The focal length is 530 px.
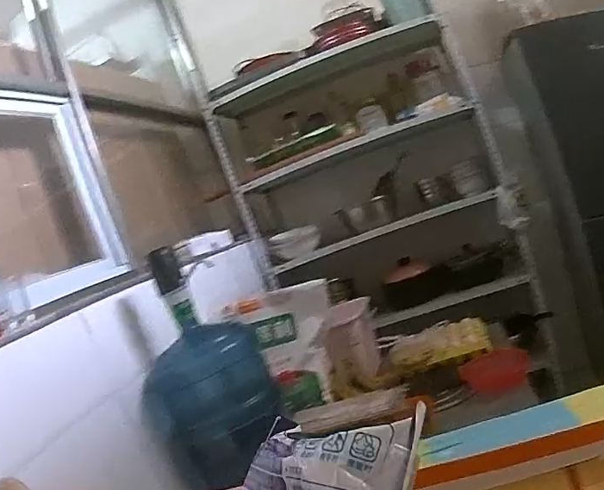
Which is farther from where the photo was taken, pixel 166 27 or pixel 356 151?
pixel 166 27

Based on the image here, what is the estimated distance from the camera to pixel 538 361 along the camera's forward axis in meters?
1.876

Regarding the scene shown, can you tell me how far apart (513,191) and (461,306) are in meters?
0.525

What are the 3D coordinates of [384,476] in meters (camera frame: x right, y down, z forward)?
(0.018, 0.050, 0.105)

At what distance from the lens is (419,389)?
4.644 ft

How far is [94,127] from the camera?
5.348 feet

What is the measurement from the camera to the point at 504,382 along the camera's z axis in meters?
1.124

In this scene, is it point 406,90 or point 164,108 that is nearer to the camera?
point 164,108

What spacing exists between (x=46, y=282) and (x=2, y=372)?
0.342m

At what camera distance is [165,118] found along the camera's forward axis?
210.4 cm

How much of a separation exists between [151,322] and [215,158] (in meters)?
1.339

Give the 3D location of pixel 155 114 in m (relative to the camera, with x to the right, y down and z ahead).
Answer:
(-0.573, -0.535, 2.003)

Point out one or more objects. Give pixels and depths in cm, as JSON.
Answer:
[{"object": "purple-and-white plastic packet", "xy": [337, 486], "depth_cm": 11.0}]

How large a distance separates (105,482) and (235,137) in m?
1.713

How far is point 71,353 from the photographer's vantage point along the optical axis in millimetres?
955

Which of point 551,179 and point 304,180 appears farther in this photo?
point 304,180

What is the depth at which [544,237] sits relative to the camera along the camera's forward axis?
2.087 meters

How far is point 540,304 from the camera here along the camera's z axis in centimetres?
186.6
